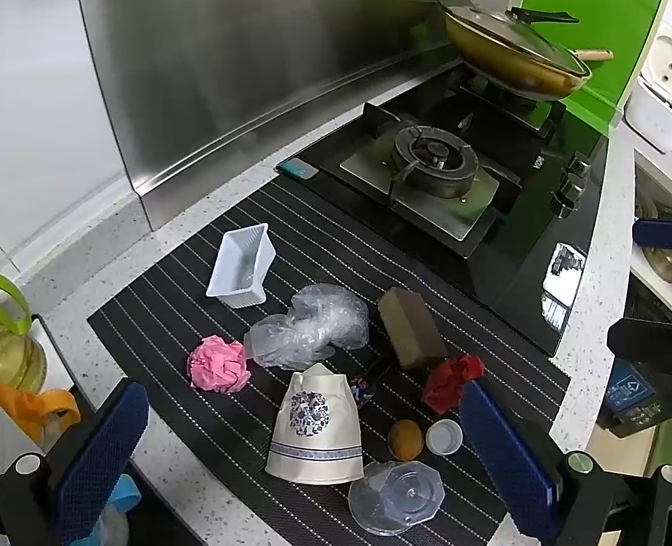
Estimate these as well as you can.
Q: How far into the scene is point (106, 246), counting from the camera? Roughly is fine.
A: approximately 359 mm
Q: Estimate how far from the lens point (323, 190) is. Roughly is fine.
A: approximately 465 mm
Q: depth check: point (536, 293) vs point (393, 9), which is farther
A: point (393, 9)
